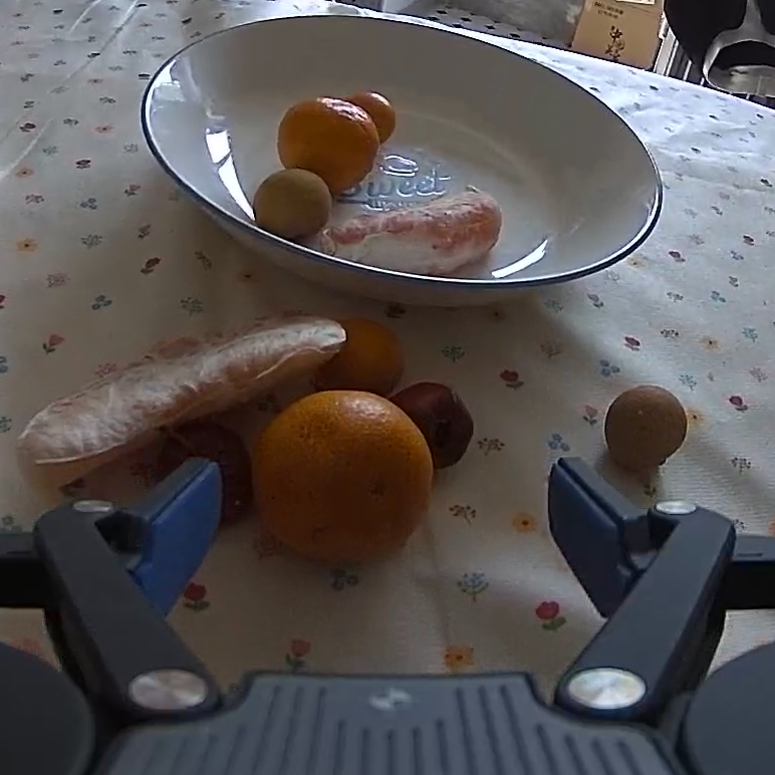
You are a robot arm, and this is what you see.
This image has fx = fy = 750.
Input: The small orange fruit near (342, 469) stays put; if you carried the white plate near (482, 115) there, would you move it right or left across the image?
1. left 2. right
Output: 1
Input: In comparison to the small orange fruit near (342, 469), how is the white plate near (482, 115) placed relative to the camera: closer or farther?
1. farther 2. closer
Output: 1
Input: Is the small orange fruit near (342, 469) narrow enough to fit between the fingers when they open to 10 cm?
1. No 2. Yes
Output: 2
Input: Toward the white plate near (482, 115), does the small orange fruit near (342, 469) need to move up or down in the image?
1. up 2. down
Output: 1
